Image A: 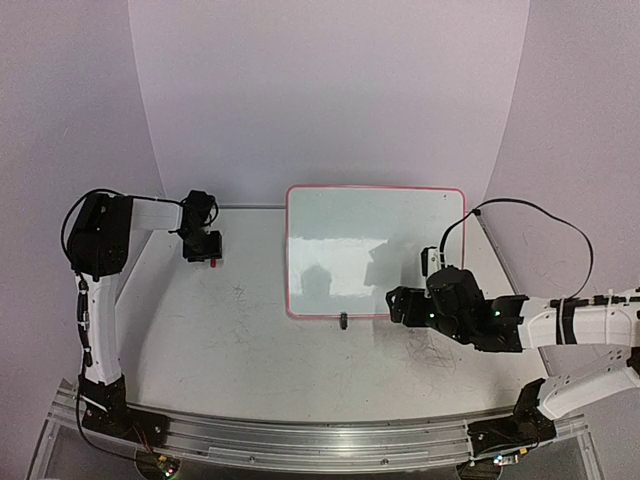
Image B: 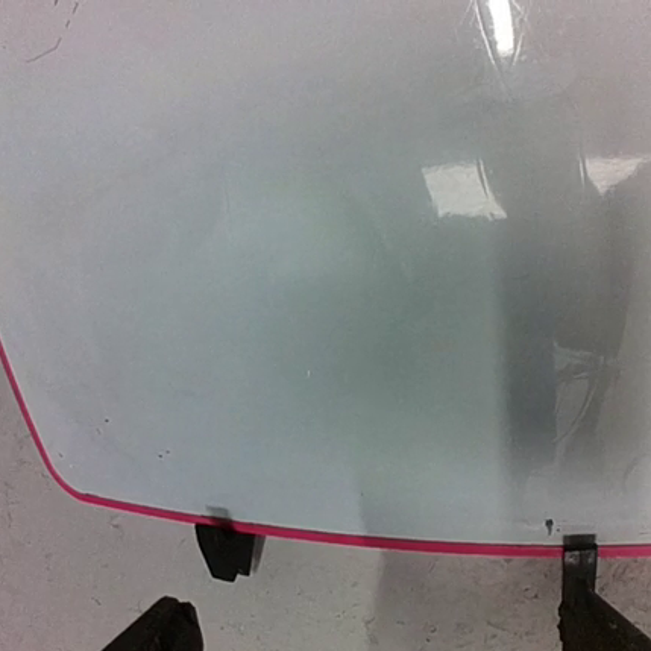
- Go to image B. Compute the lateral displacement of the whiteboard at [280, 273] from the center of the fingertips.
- About 3.3 centimetres to the left.
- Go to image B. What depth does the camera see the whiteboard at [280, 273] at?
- The camera is 16.9 centimetres from the whiteboard at [280, 273].
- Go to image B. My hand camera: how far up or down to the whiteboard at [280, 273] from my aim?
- Shift 4.0 centimetres up to line up.
